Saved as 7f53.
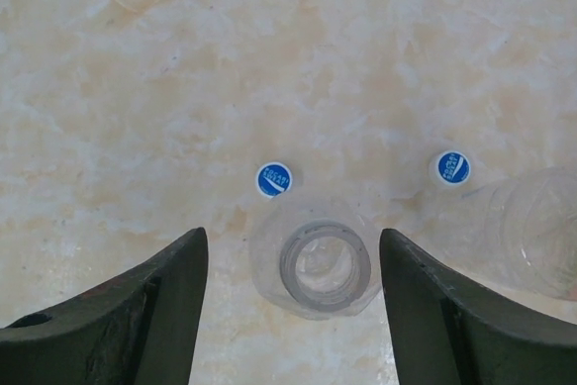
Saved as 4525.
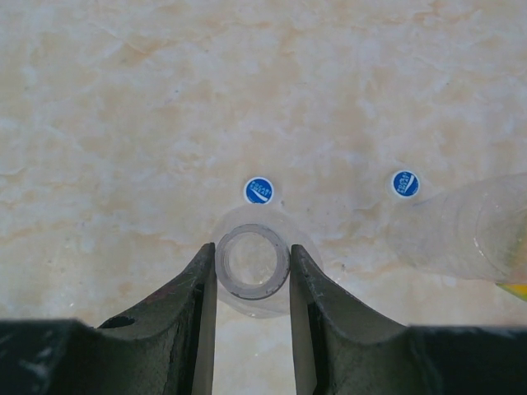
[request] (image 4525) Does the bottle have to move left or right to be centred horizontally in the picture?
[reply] Left.
